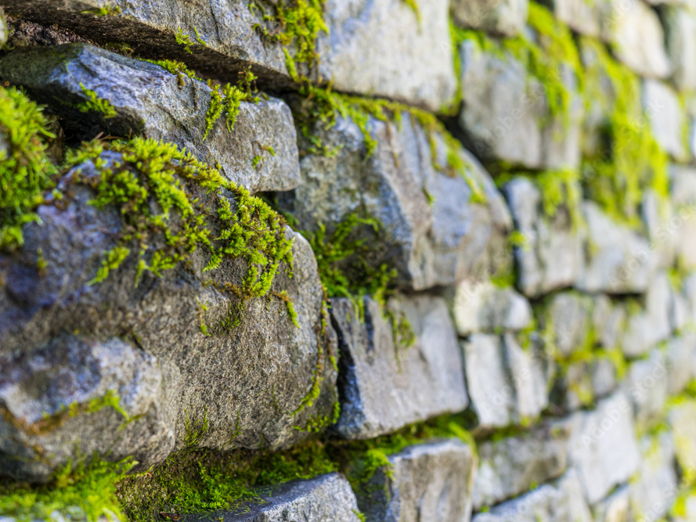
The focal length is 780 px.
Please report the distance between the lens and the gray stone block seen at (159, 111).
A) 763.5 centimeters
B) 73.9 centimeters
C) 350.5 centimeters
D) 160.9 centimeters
B) 73.9 centimeters
